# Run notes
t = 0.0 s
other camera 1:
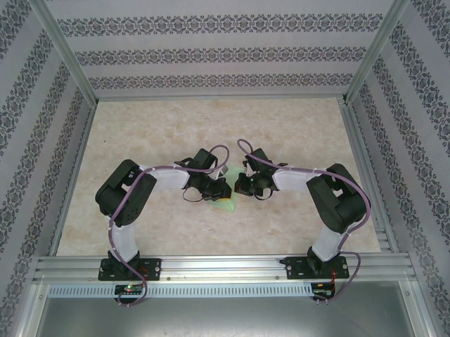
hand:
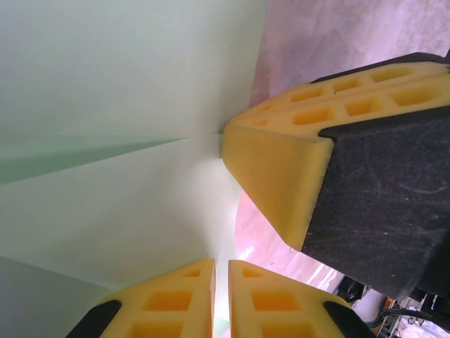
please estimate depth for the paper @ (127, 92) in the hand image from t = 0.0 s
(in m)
0.066
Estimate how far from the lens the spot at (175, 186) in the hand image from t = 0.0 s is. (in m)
0.088
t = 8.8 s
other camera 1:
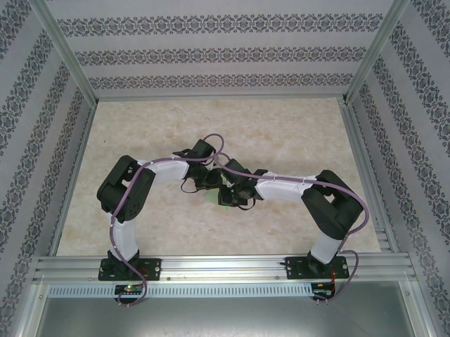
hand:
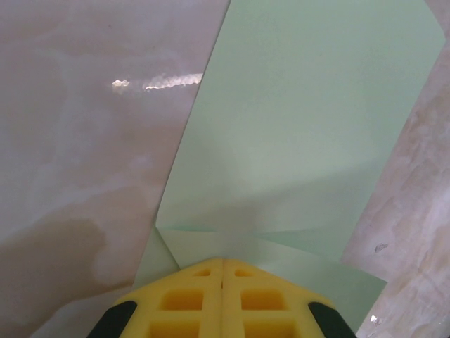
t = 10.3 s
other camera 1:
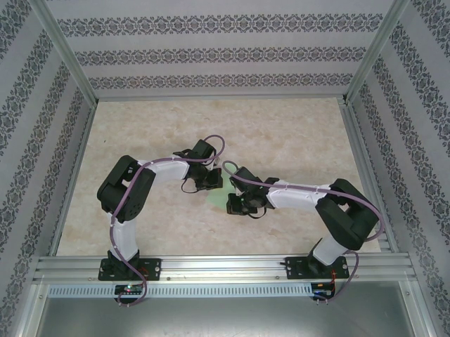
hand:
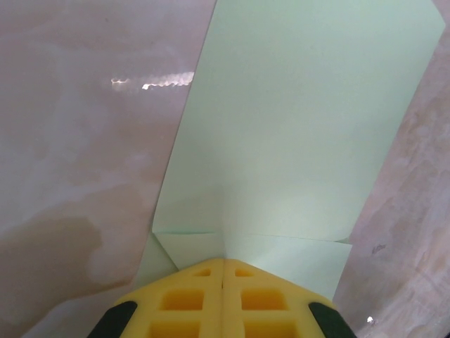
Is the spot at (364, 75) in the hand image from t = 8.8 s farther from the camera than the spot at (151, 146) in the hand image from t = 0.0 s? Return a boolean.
True
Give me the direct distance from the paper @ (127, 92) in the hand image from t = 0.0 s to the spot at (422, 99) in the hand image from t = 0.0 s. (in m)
0.069
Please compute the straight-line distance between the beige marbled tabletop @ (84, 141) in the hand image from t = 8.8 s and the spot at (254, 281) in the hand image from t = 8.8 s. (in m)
0.055
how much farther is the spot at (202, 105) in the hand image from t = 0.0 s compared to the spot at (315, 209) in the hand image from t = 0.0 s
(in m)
0.023
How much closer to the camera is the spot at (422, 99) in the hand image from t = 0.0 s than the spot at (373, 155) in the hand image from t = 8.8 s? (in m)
0.060
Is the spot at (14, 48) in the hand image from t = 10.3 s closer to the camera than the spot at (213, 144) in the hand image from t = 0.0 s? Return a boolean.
True
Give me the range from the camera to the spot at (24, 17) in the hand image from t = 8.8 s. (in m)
0.049
